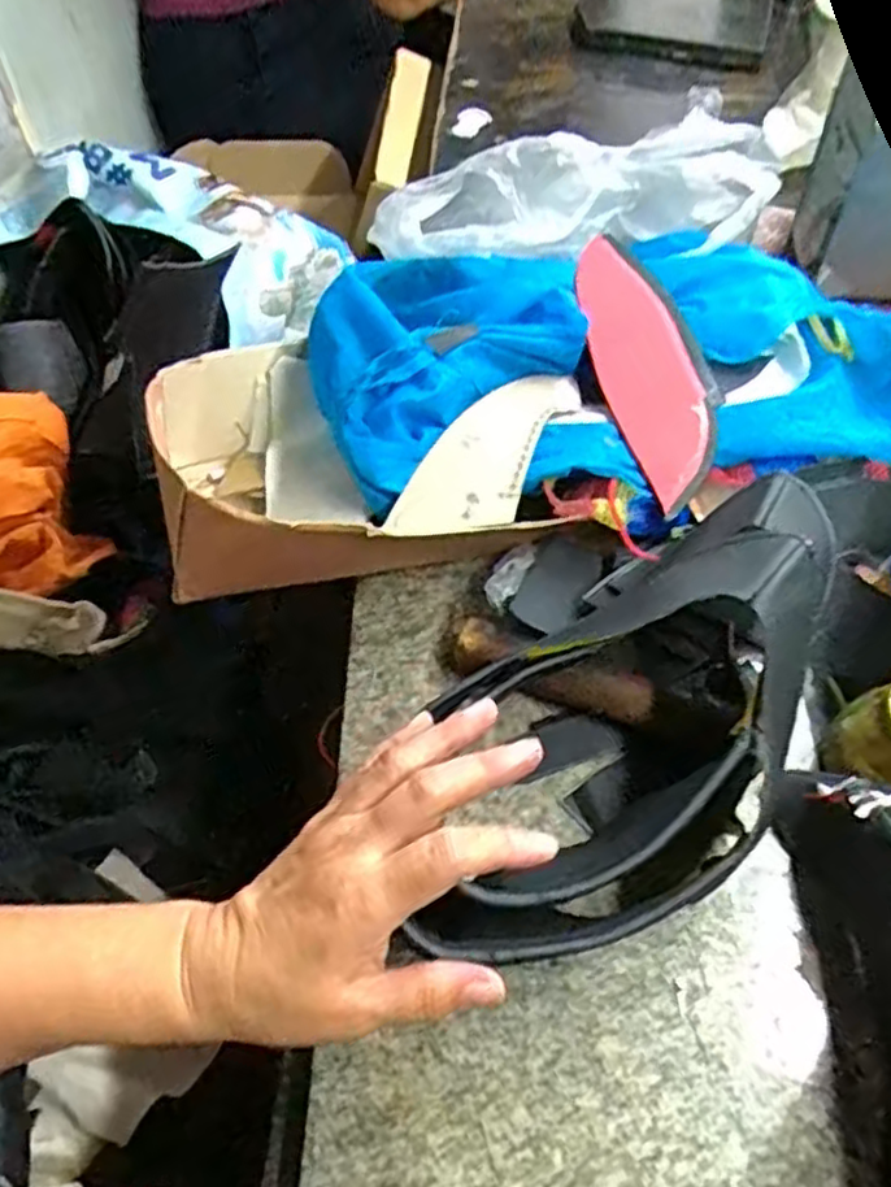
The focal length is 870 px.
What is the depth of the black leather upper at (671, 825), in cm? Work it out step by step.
Edge pixels: (405, 925), (826, 623)
Real size ≈ 25.8 cm
Size in pixels = √((826 − 405)² + (925 − 623)²) = 518 px
Depth = focal length × real size ÷ size in pixels = 870 × 25.8 ÷ 518 = 43.3 cm
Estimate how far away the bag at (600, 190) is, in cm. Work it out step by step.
Edge pixels: (376, 211), (780, 175)
Real size ≈ 28.2 cm
Size in pixels = √((780 − 376)² + (211 − 175)²) = 406 px
Depth = focal length × real size ÷ size in pixels = 870 × 28.2 ÷ 406 = 60.4 cm
